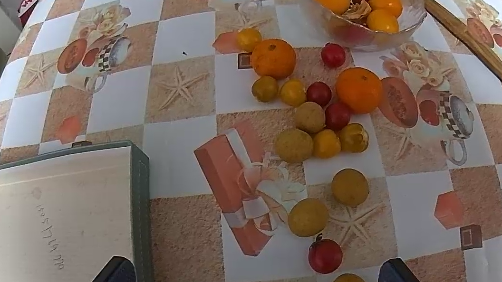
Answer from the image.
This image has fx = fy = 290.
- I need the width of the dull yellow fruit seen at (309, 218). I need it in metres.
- 0.027m
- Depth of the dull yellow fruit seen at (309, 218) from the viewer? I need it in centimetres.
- 18.6cm
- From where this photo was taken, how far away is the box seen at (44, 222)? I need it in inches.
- 8.1in
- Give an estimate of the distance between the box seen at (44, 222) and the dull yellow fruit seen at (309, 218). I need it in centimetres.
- 21.8cm
